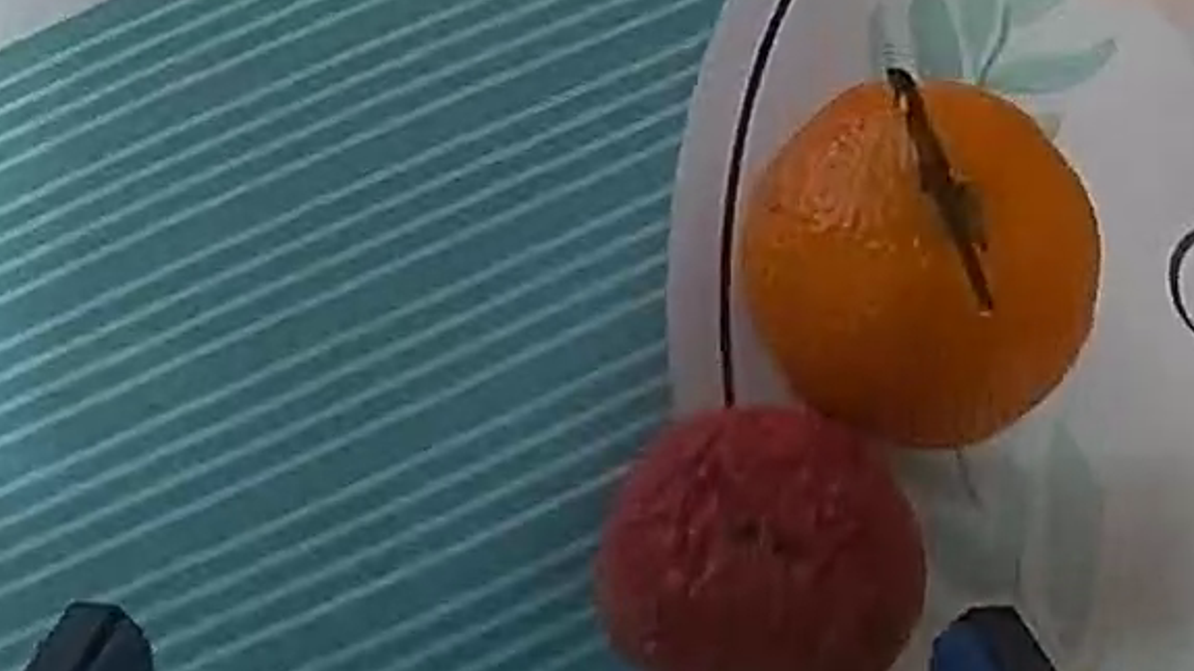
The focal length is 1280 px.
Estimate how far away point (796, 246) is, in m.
0.13
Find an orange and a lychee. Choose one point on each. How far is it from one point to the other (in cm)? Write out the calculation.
Orange: pixel (923, 266), depth ≈ 12.1 cm
Lychee: pixel (763, 564), depth ≈ 11.8 cm
Difference across the image ≈ 3.3 cm
Depth difference = 12.1 − 11.8 = 0.3 cm
Distance = √(difference across the image² + depth difference²) = √(3.3² + 0.3²) = 3.3 cm
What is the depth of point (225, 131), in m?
0.16
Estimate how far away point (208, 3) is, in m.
0.16
